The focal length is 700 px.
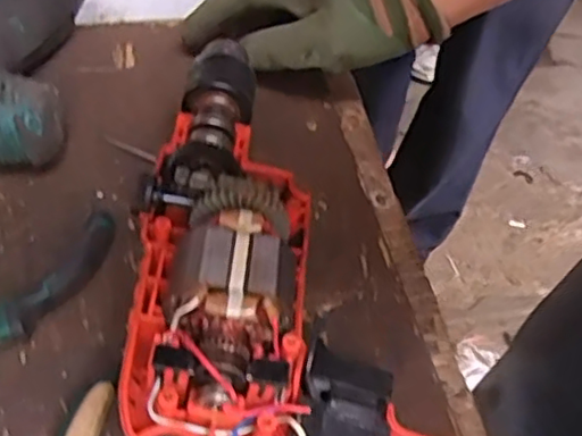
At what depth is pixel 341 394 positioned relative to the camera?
30.4 cm

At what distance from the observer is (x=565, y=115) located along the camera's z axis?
1857mm

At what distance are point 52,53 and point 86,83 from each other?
0.030m

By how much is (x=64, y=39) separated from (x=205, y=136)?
170mm

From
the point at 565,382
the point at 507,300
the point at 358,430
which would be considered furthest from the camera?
the point at 507,300

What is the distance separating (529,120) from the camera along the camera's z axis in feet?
5.999

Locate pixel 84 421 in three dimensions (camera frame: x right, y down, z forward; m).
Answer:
(-0.093, 0.092, 0.305)

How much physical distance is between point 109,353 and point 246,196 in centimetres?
10.5

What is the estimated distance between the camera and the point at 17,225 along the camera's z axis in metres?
0.390

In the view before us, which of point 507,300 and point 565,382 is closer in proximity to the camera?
point 565,382

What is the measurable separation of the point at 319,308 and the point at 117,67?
0.778ft

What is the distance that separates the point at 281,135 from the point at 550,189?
51.46 inches

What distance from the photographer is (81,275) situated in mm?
362

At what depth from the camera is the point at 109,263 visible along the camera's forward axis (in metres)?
0.379

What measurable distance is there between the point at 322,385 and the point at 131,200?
176 millimetres

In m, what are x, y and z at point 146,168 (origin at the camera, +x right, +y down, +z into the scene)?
(-0.089, -0.029, 0.432)

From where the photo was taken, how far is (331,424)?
29.3 cm

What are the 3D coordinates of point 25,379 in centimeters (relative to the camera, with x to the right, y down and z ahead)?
(-12.8, 7.8, 32.8)

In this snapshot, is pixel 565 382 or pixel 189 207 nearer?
pixel 189 207

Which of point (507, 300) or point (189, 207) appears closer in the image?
point (189, 207)

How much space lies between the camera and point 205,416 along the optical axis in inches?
11.59

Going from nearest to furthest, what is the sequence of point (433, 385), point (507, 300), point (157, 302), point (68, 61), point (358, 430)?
point (358, 430)
point (157, 302)
point (433, 385)
point (68, 61)
point (507, 300)

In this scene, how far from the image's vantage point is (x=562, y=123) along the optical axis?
1836mm
